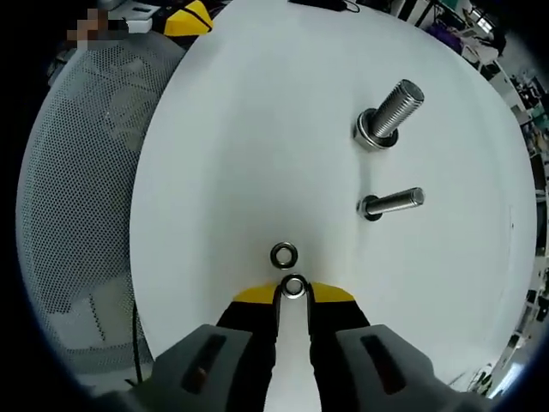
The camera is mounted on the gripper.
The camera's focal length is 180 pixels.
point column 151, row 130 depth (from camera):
5.5 in
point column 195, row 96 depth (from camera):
5.6 in
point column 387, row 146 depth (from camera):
4.6 in
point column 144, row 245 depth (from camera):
5.0 in
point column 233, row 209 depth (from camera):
5.1 in
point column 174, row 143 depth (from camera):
5.4 in
